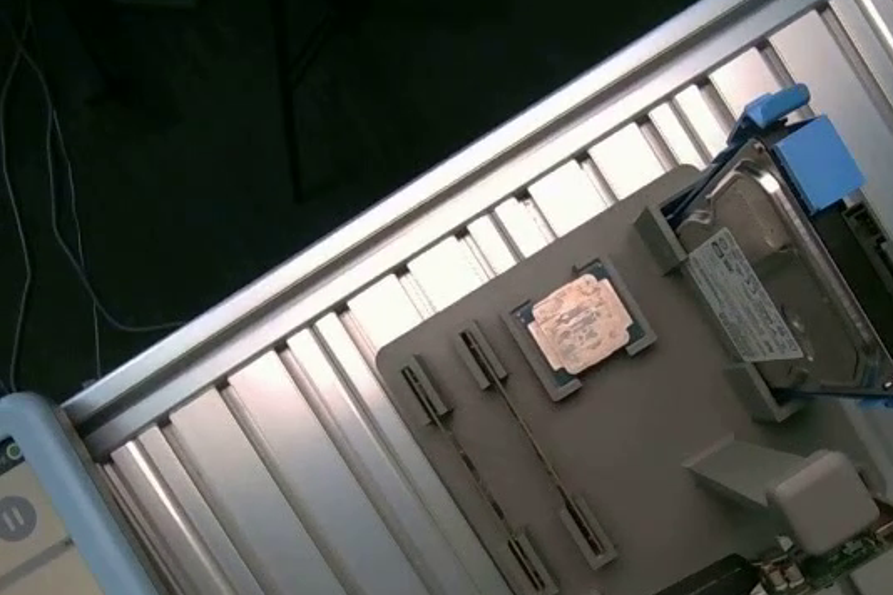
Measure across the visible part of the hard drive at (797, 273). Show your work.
Actual size: about 10.1 cm
Endpoints: (730, 159), (869, 395)
Apparent size = sqrt((869 - 730)^2 + (395 - 159)^2) = 274 px
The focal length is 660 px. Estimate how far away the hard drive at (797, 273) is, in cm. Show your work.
Distance = focal length * actual size / apparent size = 660 * 10.1 / 274 = 24.3 cm
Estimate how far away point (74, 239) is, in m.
1.21
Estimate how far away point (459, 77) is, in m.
1.17
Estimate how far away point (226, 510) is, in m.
0.37
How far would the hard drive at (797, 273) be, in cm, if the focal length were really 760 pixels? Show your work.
Distance = focal length * actual size / apparent size = 760 * 10.1 / 274 = 28.0 cm
